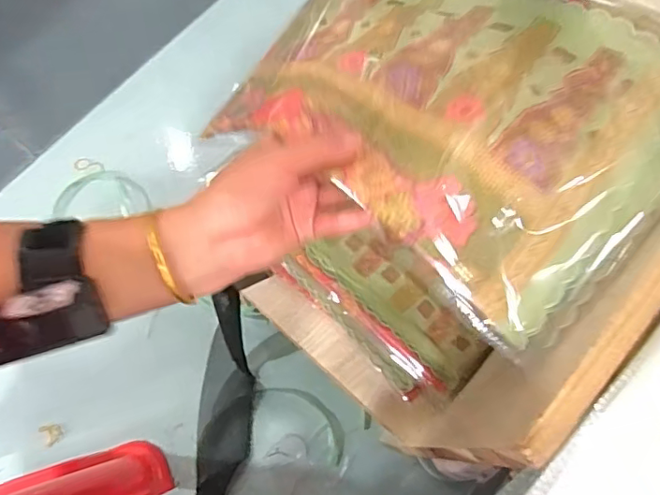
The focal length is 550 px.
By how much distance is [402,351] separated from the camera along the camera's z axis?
599 mm

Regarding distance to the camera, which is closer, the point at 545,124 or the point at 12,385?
the point at 545,124

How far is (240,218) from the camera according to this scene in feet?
1.132

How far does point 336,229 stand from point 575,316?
0.163 m

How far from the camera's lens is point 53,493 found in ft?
2.114

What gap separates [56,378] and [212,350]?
27.2 cm

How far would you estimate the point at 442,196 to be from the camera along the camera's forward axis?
35.8cm

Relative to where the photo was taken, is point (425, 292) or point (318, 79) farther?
point (425, 292)

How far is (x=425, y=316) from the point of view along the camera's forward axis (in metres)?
0.608

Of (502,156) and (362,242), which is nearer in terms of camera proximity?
(502,156)

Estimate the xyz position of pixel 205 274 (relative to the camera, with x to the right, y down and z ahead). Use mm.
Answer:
(-78, 17, 347)

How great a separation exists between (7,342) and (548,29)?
16.16 inches

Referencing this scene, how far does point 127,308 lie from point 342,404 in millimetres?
654

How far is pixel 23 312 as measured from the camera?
0.291 metres

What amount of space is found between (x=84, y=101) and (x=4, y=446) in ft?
2.183

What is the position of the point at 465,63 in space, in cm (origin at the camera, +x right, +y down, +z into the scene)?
(9.8, -13.3, 40.1)

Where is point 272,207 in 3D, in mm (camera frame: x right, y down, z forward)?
(-37, -26, 356)

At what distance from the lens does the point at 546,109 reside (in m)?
0.385

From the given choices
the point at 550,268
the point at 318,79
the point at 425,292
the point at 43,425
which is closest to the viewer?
the point at 550,268

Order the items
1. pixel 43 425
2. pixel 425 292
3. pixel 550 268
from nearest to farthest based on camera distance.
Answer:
pixel 550 268, pixel 425 292, pixel 43 425

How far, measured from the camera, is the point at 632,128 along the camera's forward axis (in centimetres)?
37.8

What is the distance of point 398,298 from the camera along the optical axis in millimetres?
609

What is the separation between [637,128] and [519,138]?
8.1 cm
